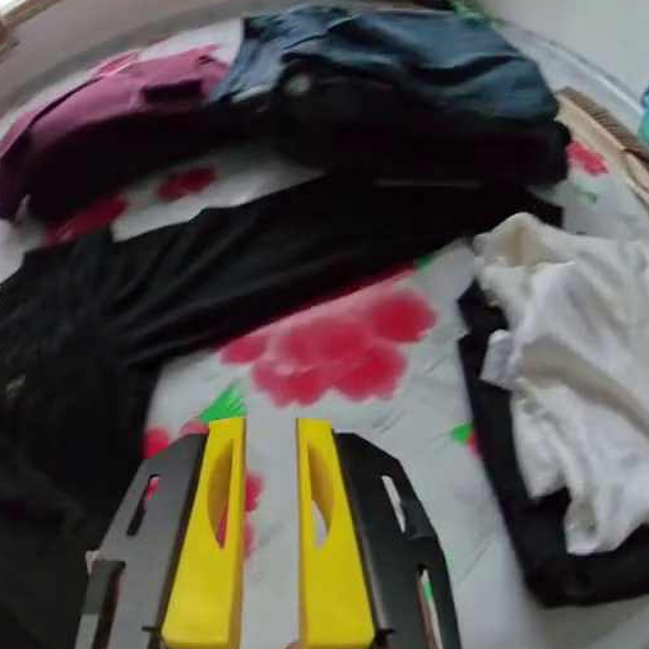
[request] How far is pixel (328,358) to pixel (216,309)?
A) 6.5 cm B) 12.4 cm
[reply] B
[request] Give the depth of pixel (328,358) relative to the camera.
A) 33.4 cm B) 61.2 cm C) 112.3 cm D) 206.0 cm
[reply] A
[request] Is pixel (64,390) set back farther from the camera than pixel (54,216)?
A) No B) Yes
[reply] A
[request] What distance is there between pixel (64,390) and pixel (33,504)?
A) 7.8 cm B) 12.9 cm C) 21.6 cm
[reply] B
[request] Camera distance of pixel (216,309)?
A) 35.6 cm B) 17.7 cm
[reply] A
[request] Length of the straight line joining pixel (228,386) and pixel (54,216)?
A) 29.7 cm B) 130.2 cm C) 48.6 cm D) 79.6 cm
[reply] C
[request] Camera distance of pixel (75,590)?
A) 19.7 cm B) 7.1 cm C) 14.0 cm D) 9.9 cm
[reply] A
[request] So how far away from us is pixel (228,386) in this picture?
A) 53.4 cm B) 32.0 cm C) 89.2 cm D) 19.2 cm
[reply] B
